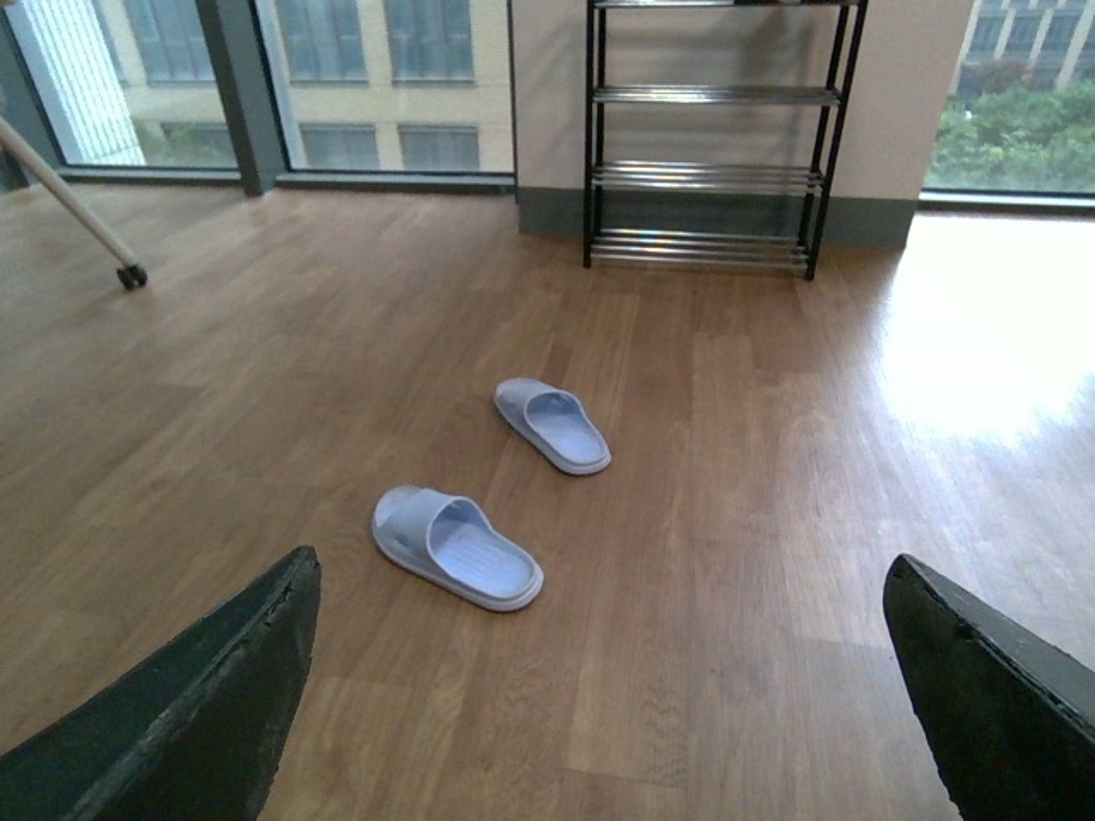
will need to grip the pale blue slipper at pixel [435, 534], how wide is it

0.104 m

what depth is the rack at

1.569 m

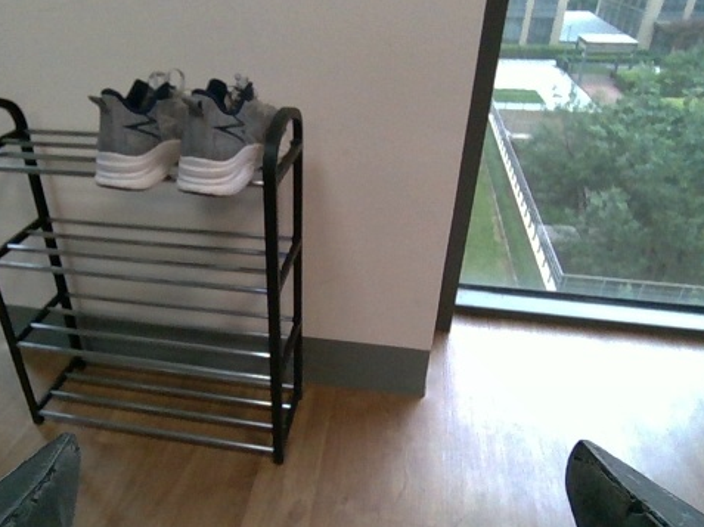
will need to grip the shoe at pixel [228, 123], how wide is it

0.096 m

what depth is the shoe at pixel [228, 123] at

0.692 m

